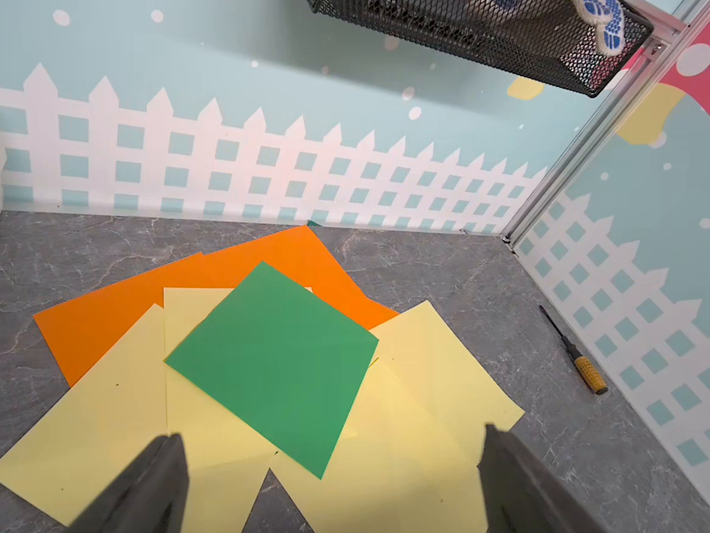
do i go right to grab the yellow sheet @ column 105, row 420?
No.
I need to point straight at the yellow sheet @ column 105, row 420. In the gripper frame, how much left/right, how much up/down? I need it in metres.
It's 0.200 m left and 0.220 m down in the gripper's frame.
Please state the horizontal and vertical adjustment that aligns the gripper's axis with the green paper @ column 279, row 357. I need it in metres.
In the gripper frame, pointing the fingers straight at the green paper @ column 279, row 357 calls for a shift of 0.056 m left and 0.249 m down.
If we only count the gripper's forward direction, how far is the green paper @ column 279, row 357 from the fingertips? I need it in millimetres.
299 mm in the pointing direction.
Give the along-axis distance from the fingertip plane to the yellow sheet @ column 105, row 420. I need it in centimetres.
The yellow sheet @ column 105, row 420 is 19.3 cm ahead.
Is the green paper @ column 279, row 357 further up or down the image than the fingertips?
In the image, the green paper @ column 279, row 357 appears further up.
